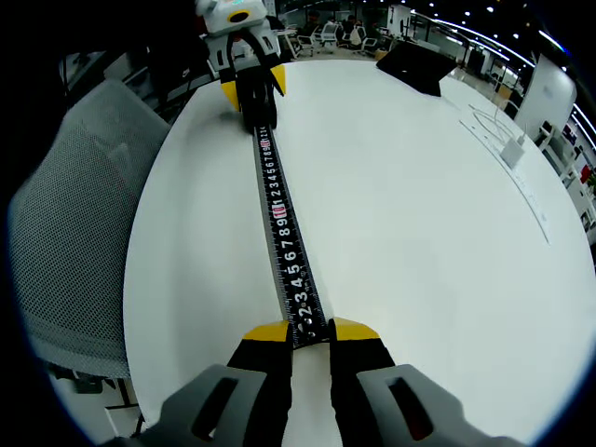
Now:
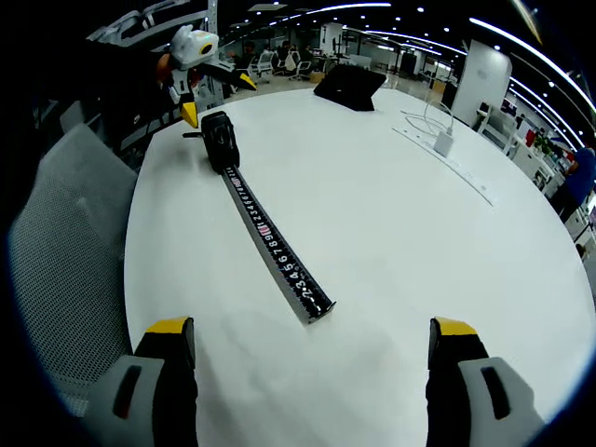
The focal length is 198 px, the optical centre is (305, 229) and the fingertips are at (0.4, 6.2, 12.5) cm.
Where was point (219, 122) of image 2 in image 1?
[256, 77]
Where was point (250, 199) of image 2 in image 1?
[275, 167]
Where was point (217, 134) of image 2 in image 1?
[250, 87]
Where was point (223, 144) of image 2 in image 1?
[257, 99]
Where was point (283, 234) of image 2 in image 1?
[300, 220]
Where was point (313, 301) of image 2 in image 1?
[309, 324]
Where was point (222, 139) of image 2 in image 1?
[254, 93]
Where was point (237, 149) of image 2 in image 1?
[274, 107]
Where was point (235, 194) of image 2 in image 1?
[258, 159]
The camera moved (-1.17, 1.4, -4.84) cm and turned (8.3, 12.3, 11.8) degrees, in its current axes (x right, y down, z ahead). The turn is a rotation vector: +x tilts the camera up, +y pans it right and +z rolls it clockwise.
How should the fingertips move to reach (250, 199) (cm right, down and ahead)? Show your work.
Match in image 1: (275, 167)
Lens distortion: small
With the camera's turn undone = (275, 167) rotated by (-8.3, -12.3, -11.8) degrees = (222, 206)
Shift in x = 222 − 250 = -28 px
Pixels from centre = 222 − 305 = -83 px
Depth = (focal length × move right − pixels from centre × move ahead) / shift = (198 × (-1.17) − (-83) × (-4.84)) / (-28) = (-231.66 − 401.72) / (-28) = -633.38 / (-28) = 22.6 cm
Right of the camera ≈ -6.5 cm
Down from the camera ≈ -3.5 cm
From the fingertips = (right, down, depth) − fingertips = (-6.5, -3.5, 22.6) − (0.4, 6.2, 12.5) = (-6.9, -9.7, 10.1) cm
If I closed now, would that point be between the fingertips? no
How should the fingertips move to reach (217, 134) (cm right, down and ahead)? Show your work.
Match in image 1: (250, 87)
Lens distortion: significant, but it mostly cancels in the depth
With the camera's turn undone = (250, 87) rotated by (-8.3, -12.3, -11.8) degrees = (182, 133)
Shift in x = 182 − 217 = -35 px
Pixels from centre = 182 − 305 = -123 px
Depth = (focal length × move right − pixels from centre × move ahead) / shift = (198 × (-1.17) − (-123) × (-4.84)) / (-35) = (-231.66 − 595.32) / (-35) = -826.98 / (-35) = 23.6 cm
Right of the camera ≈ -12.3 cm
Down from the camera ≈ -13.3 cm
From the fingertips = (right, down, depth) − fingertips = (-12.3, -13.3, 23.6) − (0.4, 6.2, 12.5) = (-12.7, -19.5, 11.1) cm
If I closed now, would that point be between the fingertips? no
